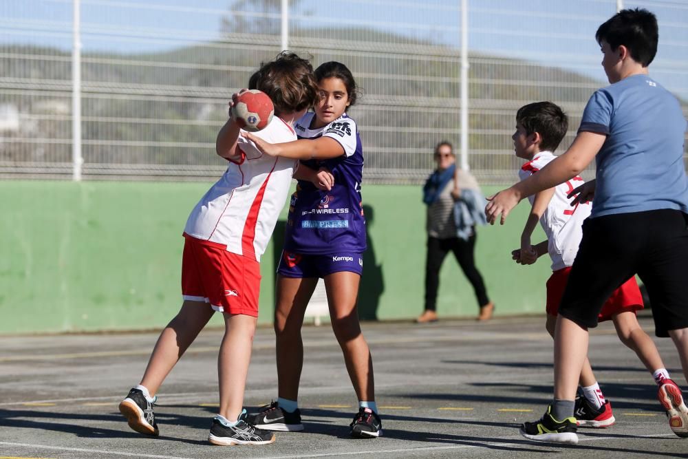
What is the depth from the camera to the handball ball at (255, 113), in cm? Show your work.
Edge pixels: (230, 110), (274, 110)
True size across the view: about 19.5 cm
Apparent size = 274 - 230 = 44 px
Focal length: about 2510 px
Depth = focal length * true size / apparent size = 2510 * 19.5 / 44 = 1112.4 cm
